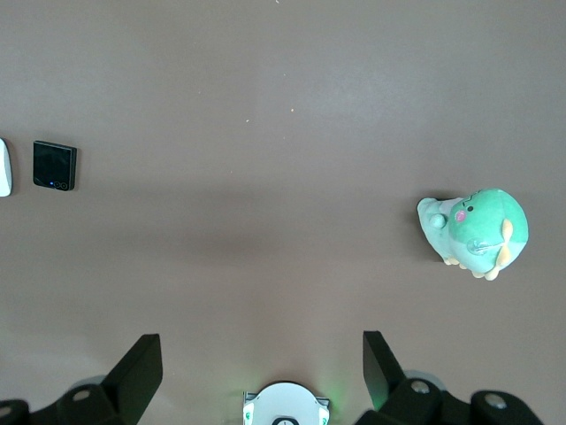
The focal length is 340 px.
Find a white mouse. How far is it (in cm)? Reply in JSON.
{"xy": [4, 157], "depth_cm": 63.5}
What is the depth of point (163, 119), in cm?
62.6
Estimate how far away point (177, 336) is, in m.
0.729
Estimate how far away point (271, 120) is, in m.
0.620
